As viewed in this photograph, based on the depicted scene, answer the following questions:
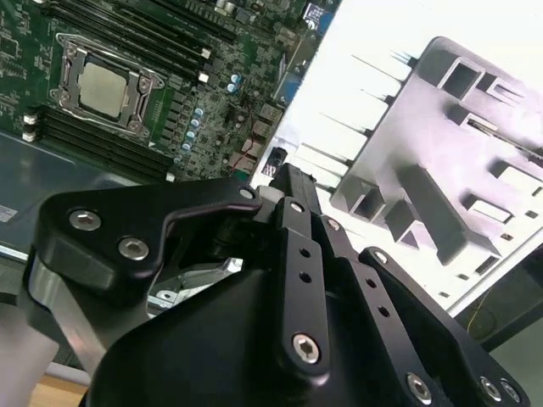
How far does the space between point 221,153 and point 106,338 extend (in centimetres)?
30.8

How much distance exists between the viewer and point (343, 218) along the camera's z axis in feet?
1.38

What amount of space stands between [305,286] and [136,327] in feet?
0.13

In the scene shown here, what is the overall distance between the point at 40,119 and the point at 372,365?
0.39 m

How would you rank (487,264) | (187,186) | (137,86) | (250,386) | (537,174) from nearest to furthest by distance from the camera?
(250,386), (187,186), (137,86), (537,174), (487,264)

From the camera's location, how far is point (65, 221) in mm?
71

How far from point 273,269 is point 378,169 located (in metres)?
0.32

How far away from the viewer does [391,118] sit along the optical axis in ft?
1.14

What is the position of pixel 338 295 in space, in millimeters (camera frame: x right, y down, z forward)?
(20, 28, 98)

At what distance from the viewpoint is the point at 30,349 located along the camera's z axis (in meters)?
0.38

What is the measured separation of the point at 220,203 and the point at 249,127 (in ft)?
0.82

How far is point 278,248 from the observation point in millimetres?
97

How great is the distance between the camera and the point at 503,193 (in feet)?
1.27

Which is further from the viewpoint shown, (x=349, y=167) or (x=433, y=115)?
(x=349, y=167)

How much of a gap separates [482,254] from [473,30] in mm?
206

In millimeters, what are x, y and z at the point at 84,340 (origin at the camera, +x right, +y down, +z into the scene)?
(-38, 28, 67)

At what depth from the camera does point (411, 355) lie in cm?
7.4

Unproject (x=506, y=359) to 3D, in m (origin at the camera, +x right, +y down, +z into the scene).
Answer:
(1.278, 0.855, 1.794)

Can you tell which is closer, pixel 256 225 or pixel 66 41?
pixel 256 225

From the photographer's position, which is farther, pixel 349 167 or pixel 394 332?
pixel 349 167

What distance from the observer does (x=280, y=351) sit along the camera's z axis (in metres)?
0.06

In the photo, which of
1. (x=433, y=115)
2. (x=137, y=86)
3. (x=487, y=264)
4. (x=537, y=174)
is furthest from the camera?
(x=487, y=264)

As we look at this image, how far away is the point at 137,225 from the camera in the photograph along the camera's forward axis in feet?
0.26
